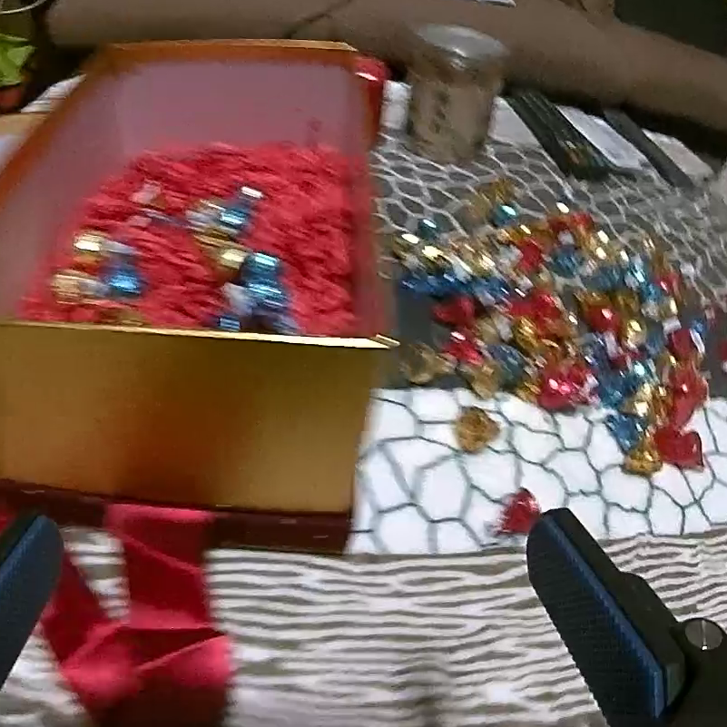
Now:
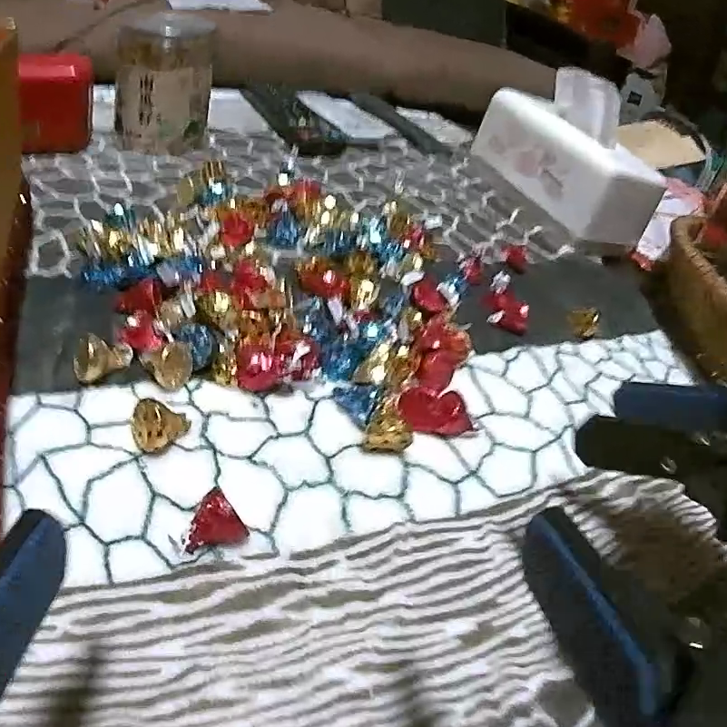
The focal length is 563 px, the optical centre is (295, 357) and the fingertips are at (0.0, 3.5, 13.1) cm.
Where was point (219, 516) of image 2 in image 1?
[525, 511]
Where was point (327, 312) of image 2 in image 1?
[603, 345]
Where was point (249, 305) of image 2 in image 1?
[547, 333]
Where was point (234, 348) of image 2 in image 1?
[539, 372]
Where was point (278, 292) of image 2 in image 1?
[568, 323]
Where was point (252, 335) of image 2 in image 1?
[550, 361]
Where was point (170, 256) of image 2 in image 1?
[480, 276]
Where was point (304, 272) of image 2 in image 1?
[586, 305]
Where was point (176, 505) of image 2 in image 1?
[487, 497]
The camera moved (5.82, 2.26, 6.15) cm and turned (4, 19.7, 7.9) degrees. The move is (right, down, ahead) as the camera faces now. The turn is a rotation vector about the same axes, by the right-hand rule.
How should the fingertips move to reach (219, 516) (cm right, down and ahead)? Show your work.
Same point in image 1: (525, 511)
Lens distortion: too large to triangulate
Depth ≈ 20.1 cm
Right of the camera ≈ -2.8 cm
Down from the camera ≈ 5.9 cm
From the fingertips = (right, down, depth) - fingertips = (-2.8, 5.9, 20.1) - (0.0, 3.5, 13.1) = (-2.8, 2.4, 7.0) cm
Between the fingers? no
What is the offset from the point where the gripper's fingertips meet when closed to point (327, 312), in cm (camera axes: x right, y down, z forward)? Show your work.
Same point in image 1: (603, 345)
Lens distortion: too large to triangulate
Depth ≈ 30.3 cm
Right of the camera = (x - centre x) * depth / focal length = (327 - 295) * 30.3 / 563 = 1.7 cm
Down from the camera = (y - centre y) * depth / focal length = (312 - 357) * 30.3 / 563 = -2.4 cm
From the fingertips = (right, down, depth) - fingertips = (1.7, -2.4, 30.3) - (0.0, 3.5, 13.1) = (1.7, -5.9, 17.2) cm
Between the fingers? no
